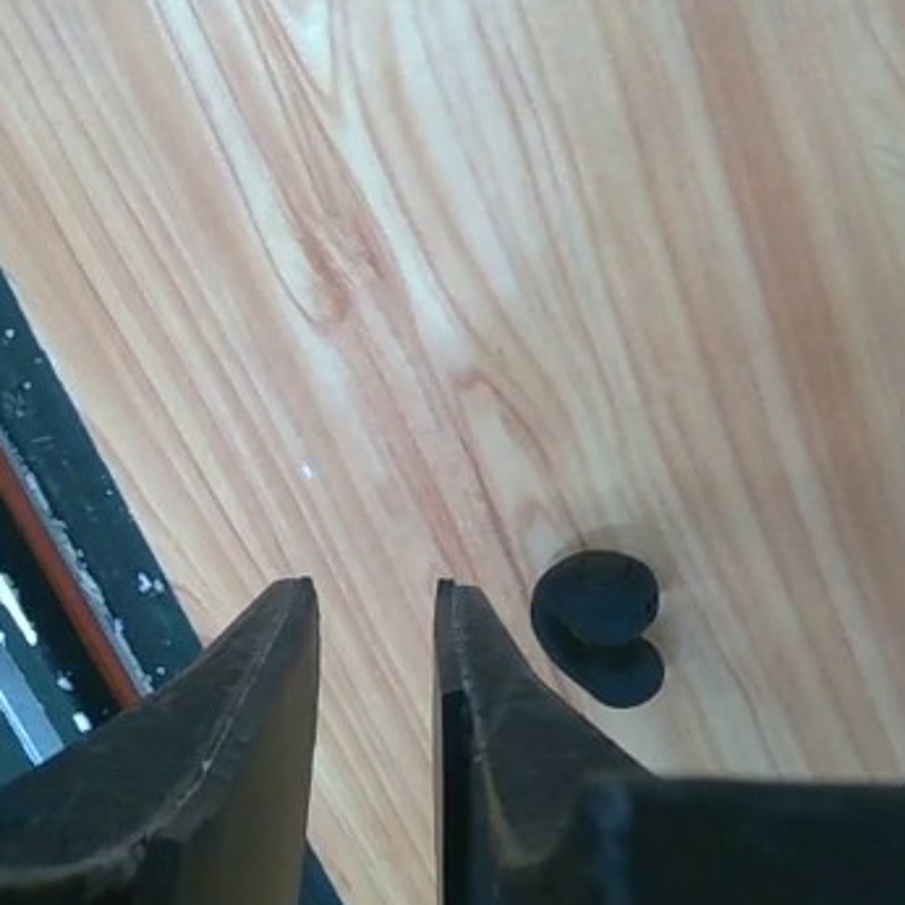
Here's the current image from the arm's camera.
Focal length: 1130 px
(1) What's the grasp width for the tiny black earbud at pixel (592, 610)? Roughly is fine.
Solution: 0.02 metres
